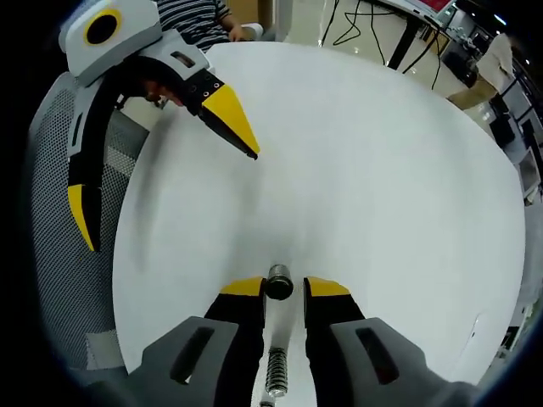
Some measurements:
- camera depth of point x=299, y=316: 13.3 centimeters
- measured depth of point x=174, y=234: 15.1 centimeters
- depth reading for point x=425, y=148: 17.9 centimeters
